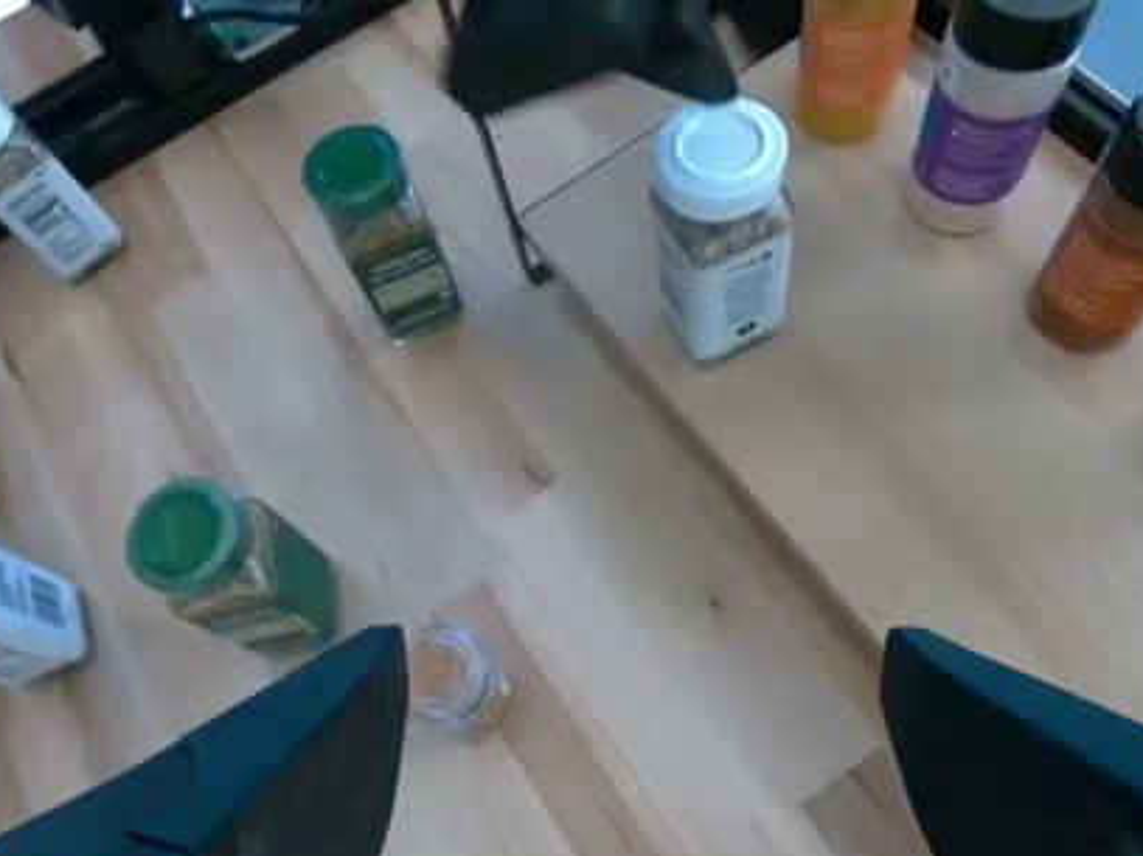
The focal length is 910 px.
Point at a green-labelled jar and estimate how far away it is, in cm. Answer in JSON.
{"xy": [226, 559], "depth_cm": 32.9}
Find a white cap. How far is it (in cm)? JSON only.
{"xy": [725, 141], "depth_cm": 30.8}
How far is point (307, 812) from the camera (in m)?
0.076
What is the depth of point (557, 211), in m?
0.442
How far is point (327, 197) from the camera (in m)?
0.384
